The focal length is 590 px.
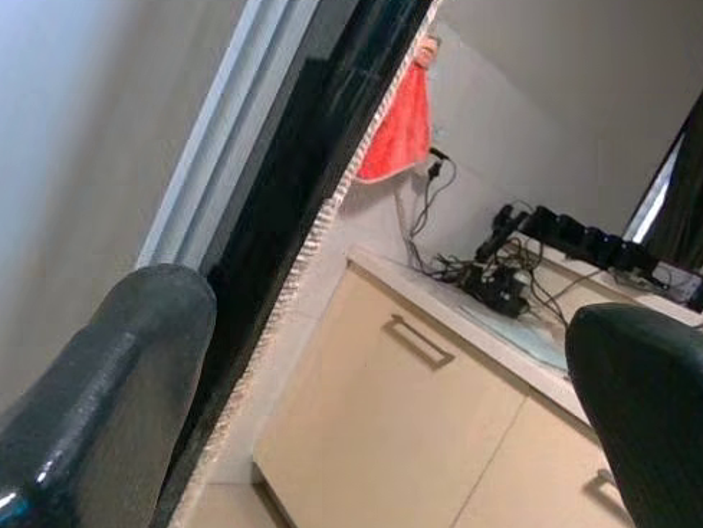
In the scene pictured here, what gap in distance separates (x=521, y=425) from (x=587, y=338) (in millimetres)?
930

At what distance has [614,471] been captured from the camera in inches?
3.59

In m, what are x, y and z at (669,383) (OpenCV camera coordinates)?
(0.042, 0.016, 0.078)

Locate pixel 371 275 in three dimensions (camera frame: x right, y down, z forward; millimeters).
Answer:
(41, 28, 1209)

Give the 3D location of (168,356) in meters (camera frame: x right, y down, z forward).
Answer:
(-0.025, 0.013, 0.078)

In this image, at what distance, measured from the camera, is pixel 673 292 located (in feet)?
3.800

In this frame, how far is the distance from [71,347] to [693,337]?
81 millimetres

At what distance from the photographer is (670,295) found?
1.158 m

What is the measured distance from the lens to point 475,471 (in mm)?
994

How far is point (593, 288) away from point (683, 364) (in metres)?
1.232

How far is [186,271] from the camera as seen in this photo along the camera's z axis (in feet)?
0.310

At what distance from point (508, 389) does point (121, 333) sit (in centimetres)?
97.9

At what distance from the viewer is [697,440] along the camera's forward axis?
2.81 inches

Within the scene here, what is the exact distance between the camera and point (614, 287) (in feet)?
3.911

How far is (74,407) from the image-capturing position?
5.9cm

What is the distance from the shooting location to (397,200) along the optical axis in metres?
1.233
